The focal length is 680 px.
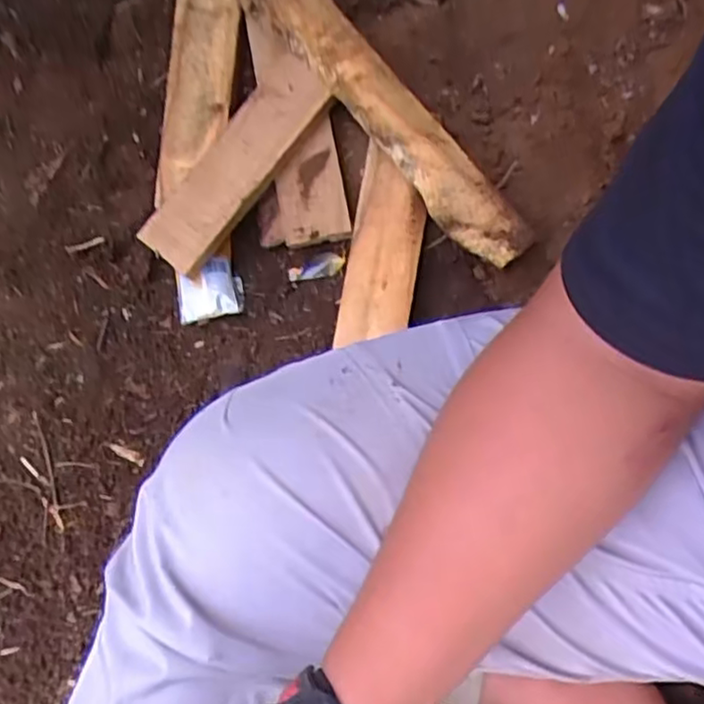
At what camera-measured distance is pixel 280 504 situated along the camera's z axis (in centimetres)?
37.5

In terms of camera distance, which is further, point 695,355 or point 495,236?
point 495,236

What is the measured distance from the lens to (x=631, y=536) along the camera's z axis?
0.380m

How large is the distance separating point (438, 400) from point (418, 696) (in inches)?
6.17

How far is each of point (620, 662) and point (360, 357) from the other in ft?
0.785

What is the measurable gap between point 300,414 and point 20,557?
0.353m

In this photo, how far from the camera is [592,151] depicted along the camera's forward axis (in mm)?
608

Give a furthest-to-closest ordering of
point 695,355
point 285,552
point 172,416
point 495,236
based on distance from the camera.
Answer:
point 172,416, point 495,236, point 285,552, point 695,355

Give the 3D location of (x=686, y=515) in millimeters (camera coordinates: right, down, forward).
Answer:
(186, 91, 379)

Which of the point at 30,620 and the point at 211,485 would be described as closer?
the point at 211,485

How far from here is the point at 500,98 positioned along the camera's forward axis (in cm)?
64.4

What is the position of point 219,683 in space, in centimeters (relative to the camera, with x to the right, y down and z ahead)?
(-7.8, 19.6, 40.2)

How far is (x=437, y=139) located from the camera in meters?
0.570

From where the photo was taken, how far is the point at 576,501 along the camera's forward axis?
33.0 centimetres

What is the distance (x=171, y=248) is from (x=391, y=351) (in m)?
0.288

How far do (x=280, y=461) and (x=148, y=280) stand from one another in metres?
0.340

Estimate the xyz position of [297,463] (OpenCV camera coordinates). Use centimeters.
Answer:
(-3.0, 6.1, 37.6)

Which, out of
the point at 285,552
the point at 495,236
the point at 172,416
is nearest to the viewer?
the point at 285,552

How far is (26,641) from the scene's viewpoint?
570mm

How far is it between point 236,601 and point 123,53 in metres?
0.575

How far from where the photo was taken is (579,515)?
1.089ft

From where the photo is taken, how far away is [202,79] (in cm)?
67.2

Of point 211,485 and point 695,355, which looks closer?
point 695,355
